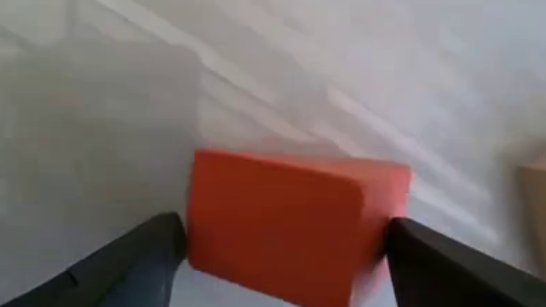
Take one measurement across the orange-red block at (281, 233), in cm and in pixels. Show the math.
Real size ~ 4.5 cm
Edges: (187, 227), (383, 240)
Apparent size = sqrt((383 - 187)**2 + (240 - 227)**2) = 196 px
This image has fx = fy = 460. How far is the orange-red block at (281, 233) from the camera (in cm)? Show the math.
Distance from the camera = focal length * real size / apparent size = 460 * 4.5 / 196 = 10.6 cm
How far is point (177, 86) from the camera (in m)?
0.11
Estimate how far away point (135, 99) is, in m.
0.11
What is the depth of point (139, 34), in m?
0.11
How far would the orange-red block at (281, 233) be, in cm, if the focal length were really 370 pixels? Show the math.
Distance from the camera = focal length * real size / apparent size = 370 * 4.5 / 196 = 8.5 cm
